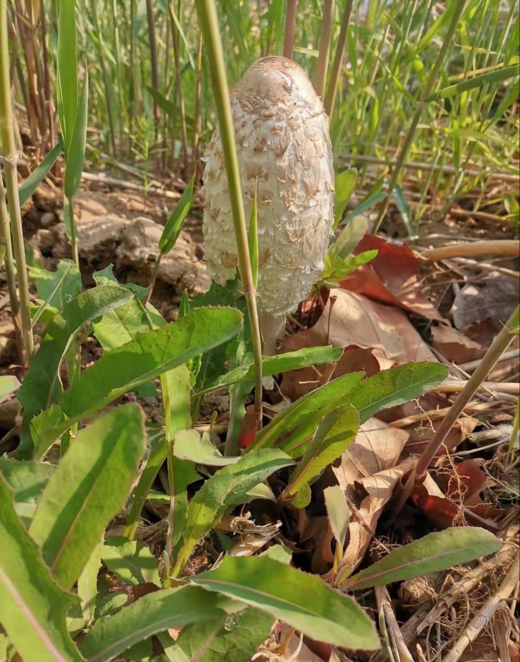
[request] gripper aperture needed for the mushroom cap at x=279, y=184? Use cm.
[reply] 5.3 centimetres
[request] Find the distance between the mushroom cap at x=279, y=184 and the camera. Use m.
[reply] 0.350 metres
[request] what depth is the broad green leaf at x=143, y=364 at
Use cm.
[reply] 29.7 centimetres
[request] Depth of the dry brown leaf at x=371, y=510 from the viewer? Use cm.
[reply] 34.4 centimetres
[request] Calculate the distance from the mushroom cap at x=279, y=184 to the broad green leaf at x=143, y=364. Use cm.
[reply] 10.0 centimetres
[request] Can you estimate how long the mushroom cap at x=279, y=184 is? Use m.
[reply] 0.105 metres
